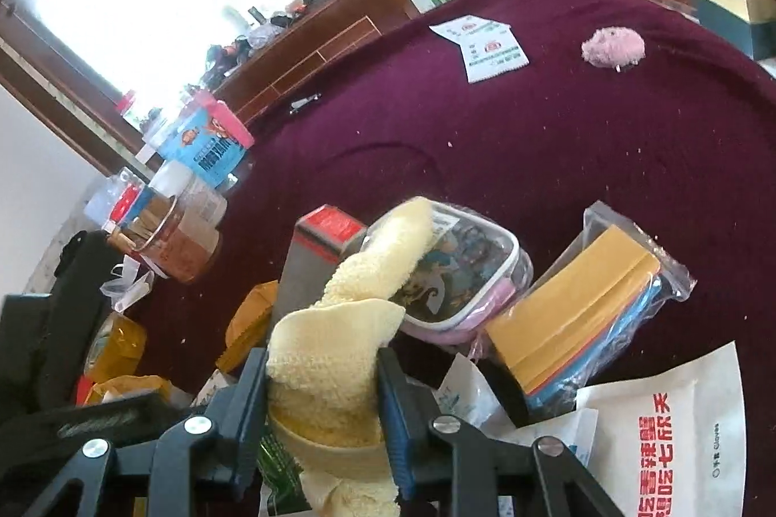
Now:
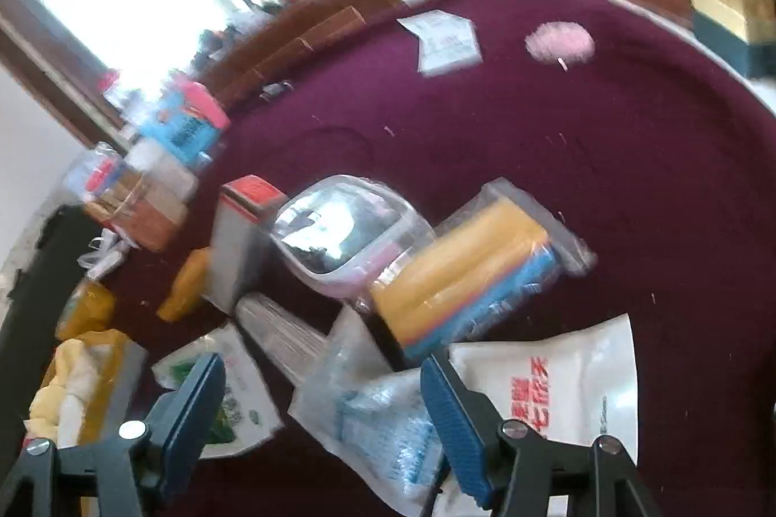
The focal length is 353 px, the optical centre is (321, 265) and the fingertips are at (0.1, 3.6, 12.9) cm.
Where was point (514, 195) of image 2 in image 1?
[620, 222]
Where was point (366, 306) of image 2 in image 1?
[481, 353]
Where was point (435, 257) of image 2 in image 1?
[554, 294]
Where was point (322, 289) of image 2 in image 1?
[427, 337]
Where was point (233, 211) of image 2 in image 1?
[309, 251]
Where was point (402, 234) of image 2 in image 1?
[513, 270]
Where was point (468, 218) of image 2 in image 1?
[582, 251]
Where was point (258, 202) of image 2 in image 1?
[342, 241]
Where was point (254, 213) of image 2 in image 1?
[336, 253]
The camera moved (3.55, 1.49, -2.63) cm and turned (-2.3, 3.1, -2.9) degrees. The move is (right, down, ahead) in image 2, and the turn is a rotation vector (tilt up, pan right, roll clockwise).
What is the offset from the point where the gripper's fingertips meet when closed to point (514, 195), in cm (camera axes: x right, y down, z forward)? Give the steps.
Match in image 1: (620, 222)
Lens distortion: too large to triangulate
Depth ≈ 14.7 cm
Right of the camera ≈ 9.2 cm
Down from the camera ≈ -3.3 cm
From the fingertips = (right, down, depth) - fingertips = (9.2, -3.3, 14.7) - (0.1, 3.6, 12.9) = (9.1, -6.9, 1.8) cm
Between the fingers? no
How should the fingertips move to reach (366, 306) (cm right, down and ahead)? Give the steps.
Match in image 1: (481, 353)
Lens distortion: too large to triangulate
Depth ≈ 16.3 cm
Right of the camera = (x - centre x) × depth / focal length = (366 - 321) × 16.3 / 353 = 2.1 cm
Down from the camera = (y - centre y) × depth / focal length = (306 - 265) × 16.3 / 353 = 1.9 cm
From the fingertips = (right, down, depth) - fingertips = (2.1, 1.9, 16.3) - (0.1, 3.6, 12.9) = (2.0, -1.7, 3.4) cm
Between the fingers? no
